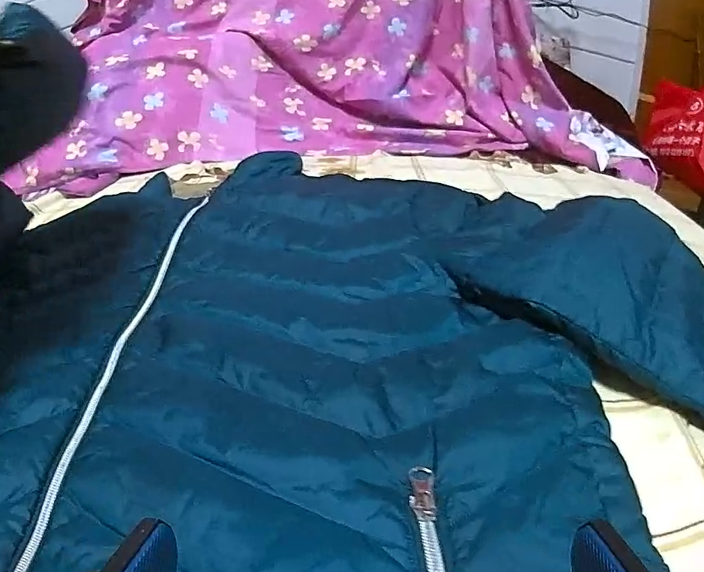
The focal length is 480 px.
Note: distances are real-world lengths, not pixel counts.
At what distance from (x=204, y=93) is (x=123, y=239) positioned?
51.2 centimetres

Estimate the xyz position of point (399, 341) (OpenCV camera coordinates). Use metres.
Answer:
(0.027, 0.032, 0.272)

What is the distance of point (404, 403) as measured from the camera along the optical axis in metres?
0.23

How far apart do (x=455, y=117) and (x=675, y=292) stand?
0.74 metres

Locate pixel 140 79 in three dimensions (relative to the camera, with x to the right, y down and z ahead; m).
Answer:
(-0.378, -0.394, 0.752)

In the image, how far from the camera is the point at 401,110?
935 millimetres

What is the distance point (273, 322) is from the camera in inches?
11.41

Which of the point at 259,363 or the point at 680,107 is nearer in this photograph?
the point at 259,363

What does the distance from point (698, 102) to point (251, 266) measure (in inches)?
46.68

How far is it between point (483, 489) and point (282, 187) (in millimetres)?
368

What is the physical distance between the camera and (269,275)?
342 mm

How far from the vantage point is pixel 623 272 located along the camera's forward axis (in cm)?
28.3

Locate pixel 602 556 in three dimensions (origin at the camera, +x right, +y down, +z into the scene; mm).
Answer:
(54, 55, 79)

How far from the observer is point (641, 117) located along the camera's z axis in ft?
3.65

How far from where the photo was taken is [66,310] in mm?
318

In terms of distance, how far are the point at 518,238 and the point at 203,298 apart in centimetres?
23.1

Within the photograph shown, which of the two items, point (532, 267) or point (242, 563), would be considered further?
point (532, 267)

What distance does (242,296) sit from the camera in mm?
318

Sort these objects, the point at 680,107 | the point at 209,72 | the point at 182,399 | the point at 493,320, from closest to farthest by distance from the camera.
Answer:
the point at 182,399
the point at 493,320
the point at 209,72
the point at 680,107

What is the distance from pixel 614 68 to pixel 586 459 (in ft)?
4.15

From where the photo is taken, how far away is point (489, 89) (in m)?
0.93

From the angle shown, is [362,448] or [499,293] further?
[499,293]

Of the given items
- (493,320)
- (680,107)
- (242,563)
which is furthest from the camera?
(680,107)
